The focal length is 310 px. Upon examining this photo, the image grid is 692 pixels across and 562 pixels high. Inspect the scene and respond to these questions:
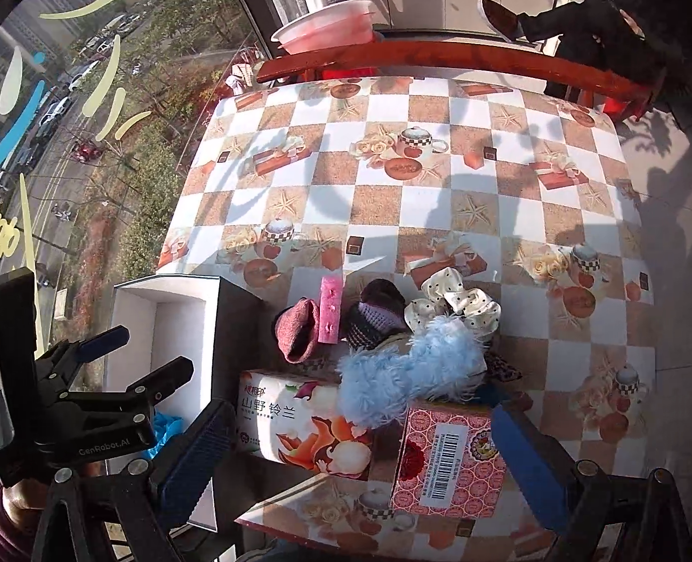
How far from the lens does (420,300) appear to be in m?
0.30

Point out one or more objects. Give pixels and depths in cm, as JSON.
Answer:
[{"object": "tissue pack", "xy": [304, 426], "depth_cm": 27.2}]

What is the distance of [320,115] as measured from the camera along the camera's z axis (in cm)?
46.5

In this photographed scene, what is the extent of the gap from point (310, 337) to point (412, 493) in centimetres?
18.7

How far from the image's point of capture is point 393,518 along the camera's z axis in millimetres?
277

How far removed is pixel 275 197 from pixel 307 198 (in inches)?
2.02

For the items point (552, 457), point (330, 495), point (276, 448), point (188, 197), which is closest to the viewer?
point (552, 457)

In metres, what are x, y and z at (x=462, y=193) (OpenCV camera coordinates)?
(0.152, -0.118, 0.378)

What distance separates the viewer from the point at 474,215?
367 mm

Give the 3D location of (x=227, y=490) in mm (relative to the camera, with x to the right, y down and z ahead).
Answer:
(-133, 221, 260)

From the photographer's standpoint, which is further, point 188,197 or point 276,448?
point 188,197

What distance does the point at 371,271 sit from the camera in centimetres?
37.4

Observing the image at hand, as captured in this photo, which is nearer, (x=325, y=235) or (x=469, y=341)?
(x=469, y=341)

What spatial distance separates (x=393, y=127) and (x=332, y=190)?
142mm

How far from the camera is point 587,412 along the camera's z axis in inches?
10.38

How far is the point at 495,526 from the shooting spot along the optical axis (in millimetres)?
244

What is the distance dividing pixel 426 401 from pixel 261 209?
1.143 feet

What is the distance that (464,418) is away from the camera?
17.3 centimetres
